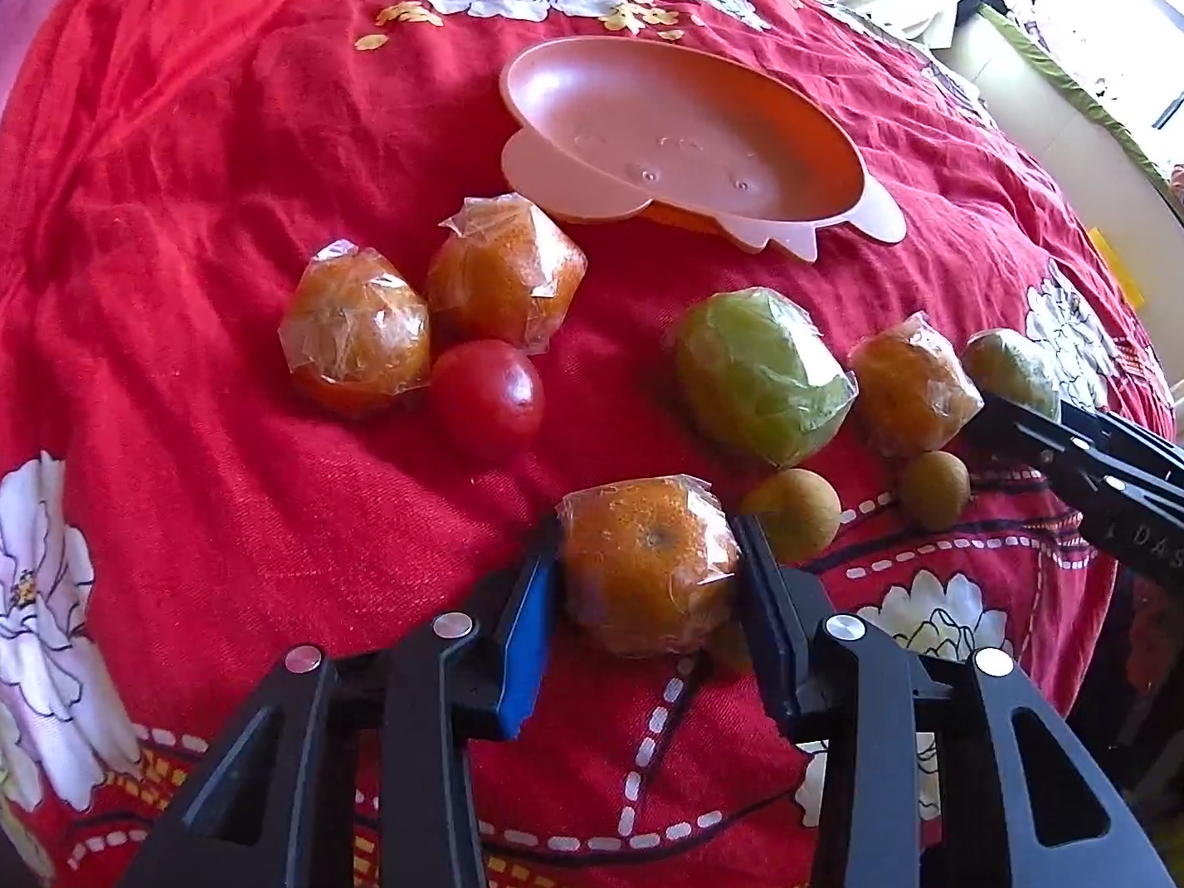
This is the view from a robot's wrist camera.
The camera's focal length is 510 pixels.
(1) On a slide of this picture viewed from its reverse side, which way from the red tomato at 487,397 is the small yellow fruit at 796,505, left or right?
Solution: left
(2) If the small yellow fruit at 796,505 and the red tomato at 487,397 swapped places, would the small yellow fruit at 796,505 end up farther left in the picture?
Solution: yes
